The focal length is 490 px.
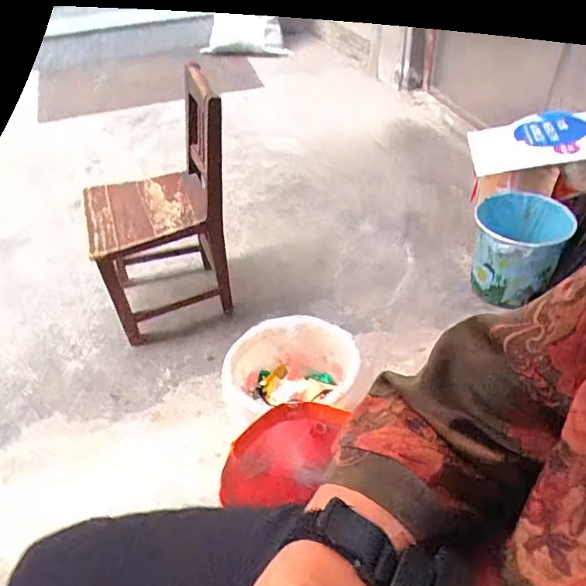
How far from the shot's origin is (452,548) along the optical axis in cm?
27.0

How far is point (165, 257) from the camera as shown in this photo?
1.37 meters

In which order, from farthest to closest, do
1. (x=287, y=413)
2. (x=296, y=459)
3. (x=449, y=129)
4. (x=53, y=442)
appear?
(x=449, y=129) → (x=53, y=442) → (x=296, y=459) → (x=287, y=413)

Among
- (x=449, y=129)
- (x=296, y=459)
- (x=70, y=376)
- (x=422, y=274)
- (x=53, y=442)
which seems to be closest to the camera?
(x=296, y=459)

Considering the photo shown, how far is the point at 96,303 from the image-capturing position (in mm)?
1313

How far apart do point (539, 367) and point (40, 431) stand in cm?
106.9

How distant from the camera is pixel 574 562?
202 mm

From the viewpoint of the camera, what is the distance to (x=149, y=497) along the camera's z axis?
3.015 feet

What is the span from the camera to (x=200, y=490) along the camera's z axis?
0.92 m

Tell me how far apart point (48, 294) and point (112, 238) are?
41.1cm

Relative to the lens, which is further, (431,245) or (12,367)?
(431,245)

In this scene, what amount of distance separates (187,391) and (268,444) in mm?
407

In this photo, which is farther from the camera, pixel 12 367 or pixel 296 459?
pixel 12 367

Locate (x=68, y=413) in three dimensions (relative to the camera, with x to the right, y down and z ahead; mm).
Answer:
(-489, 263, 1074)

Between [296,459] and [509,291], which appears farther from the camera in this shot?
[509,291]

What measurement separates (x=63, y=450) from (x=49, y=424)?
87 mm

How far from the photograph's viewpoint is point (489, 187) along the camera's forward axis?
118.3 centimetres

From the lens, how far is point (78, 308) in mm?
1306

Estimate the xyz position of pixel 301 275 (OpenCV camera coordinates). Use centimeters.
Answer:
(2.4, -4.6, 130.1)

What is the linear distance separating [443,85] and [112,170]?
1.20m

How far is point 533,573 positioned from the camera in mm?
213

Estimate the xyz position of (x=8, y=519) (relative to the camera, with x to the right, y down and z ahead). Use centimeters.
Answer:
(-51.6, 41.2, 89.5)

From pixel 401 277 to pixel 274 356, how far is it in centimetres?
49.9
